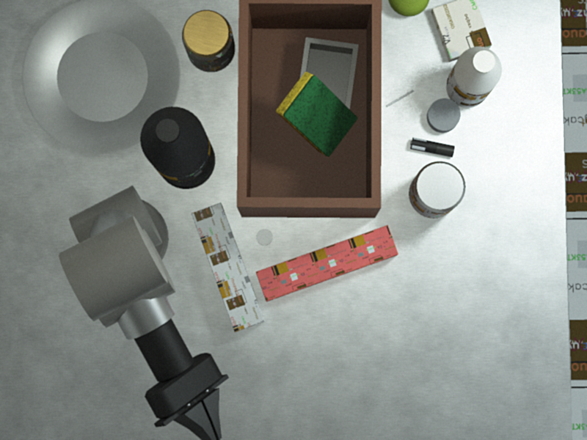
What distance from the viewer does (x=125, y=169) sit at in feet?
7.19

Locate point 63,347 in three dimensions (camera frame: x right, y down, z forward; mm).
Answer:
(-343, 191, 2168)

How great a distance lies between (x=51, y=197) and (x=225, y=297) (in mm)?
306

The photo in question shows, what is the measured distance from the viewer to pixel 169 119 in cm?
188.2

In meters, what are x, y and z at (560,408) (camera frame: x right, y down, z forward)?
(0.396, 0.280, 2.158)

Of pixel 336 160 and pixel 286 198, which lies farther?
pixel 336 160

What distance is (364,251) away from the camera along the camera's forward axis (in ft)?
7.02

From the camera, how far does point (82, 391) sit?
216.3 centimetres

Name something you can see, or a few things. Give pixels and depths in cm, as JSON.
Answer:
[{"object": "sponge", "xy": [317, 114], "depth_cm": 208.1}, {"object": "can", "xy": [436, 189], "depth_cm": 207.5}]

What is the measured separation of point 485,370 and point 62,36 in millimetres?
809

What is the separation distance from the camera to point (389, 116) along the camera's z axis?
2195mm

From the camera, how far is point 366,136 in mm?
2184

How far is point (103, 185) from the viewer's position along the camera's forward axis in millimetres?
2188

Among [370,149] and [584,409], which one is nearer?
[370,149]

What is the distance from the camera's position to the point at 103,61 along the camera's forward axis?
7.217 feet

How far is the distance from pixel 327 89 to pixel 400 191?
212 mm

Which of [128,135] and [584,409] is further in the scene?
[584,409]

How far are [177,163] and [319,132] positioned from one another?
0.822 ft
